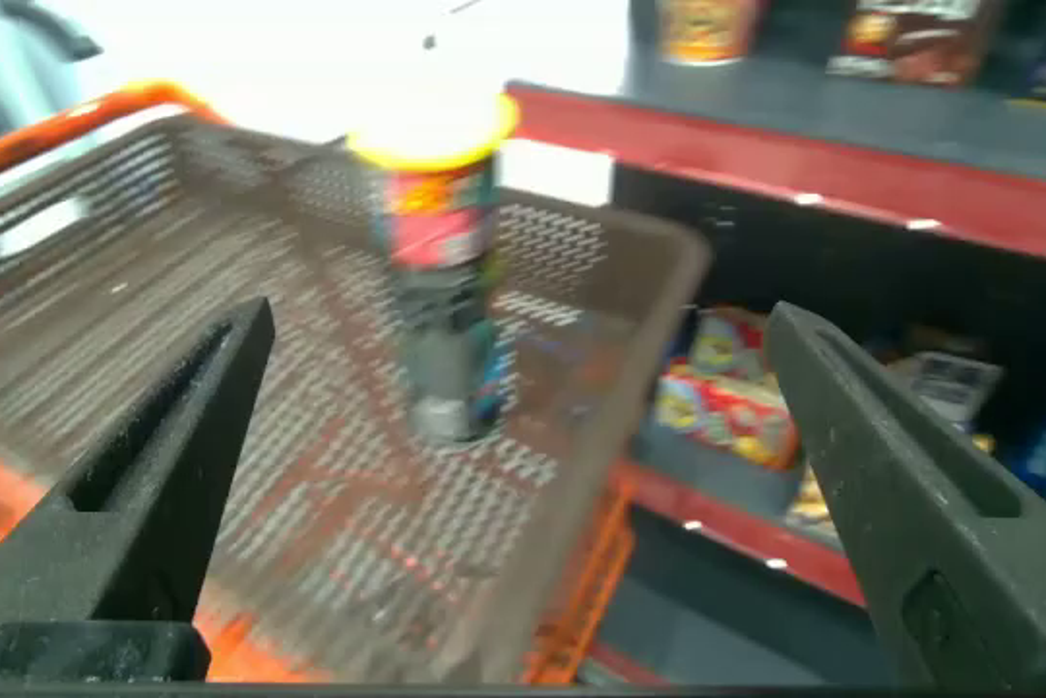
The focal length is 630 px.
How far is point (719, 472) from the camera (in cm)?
70.4
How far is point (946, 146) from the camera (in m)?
0.394
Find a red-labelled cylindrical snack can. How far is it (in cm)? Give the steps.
Location: (721, 30)
Opposite edges: (663, 32), (752, 32)
Apparent size = 752 - 663 = 89 px
Physical size: about 6.9 cm
Distance = focal length * physical size / apparent size = 630 * 6.9 / 89 = 48.8 cm
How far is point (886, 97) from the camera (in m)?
0.439
